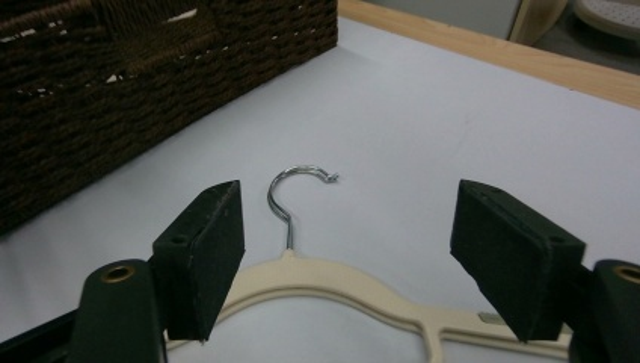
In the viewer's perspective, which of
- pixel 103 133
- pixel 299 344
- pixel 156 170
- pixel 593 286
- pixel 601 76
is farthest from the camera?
pixel 601 76

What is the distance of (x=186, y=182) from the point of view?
0.264m

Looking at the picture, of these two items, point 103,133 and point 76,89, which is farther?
point 103,133

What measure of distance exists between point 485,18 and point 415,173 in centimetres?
129.7

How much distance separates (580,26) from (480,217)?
1.981 m

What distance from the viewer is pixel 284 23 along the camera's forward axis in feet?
1.043

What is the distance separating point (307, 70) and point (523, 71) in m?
0.233

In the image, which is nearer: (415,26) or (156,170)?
(156,170)

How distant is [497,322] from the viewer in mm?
168

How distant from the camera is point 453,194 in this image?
0.231 m

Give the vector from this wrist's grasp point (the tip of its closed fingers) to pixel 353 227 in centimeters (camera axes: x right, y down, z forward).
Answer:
(1.4, 2.4, 10.8)

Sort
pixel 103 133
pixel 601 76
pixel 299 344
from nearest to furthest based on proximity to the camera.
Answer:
pixel 299 344
pixel 103 133
pixel 601 76

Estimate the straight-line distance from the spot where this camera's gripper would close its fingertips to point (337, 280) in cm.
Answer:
9.4

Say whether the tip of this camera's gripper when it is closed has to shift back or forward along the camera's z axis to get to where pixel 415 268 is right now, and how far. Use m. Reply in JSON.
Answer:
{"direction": "forward", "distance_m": 0.085}

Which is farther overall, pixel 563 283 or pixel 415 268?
pixel 415 268

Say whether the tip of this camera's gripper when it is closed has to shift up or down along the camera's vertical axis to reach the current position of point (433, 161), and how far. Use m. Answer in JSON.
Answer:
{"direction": "up", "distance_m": 0.022}

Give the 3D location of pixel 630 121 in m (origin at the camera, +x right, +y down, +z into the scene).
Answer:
(0.248, -0.047, 0.261)

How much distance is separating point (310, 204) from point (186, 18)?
17.5 centimetres

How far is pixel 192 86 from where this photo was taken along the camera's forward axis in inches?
11.32

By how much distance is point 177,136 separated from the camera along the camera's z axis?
0.992ft

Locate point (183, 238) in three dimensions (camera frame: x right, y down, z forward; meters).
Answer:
(-0.029, 0.012, 0.070)

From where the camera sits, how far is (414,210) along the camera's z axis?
0.738 feet

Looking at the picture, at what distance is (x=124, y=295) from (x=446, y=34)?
46.3 centimetres

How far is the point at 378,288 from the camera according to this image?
0.186 metres

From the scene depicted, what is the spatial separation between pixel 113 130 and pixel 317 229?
0.588ft

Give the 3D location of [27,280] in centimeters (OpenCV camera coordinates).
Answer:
(-19.3, 6.6, 21.6)

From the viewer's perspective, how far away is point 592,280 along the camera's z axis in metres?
0.065
